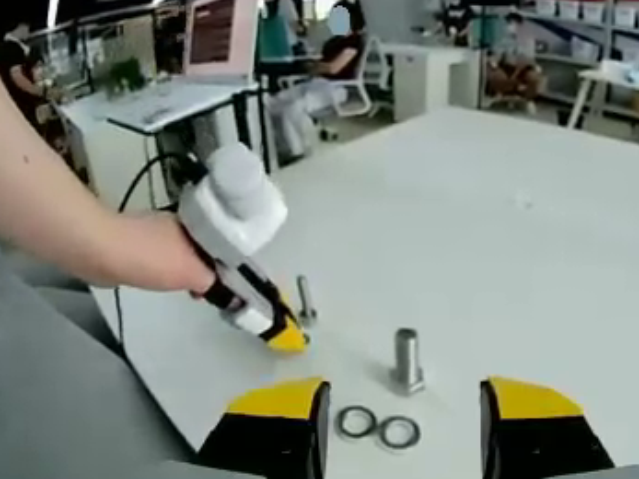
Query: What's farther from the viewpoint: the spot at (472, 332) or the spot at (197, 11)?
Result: The spot at (197, 11), by depth.
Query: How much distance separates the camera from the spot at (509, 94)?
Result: It's about 388 centimetres away.
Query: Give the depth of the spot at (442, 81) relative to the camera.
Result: It's 348 centimetres away.
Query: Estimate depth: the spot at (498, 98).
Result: It's roughly 392 centimetres from the lens.
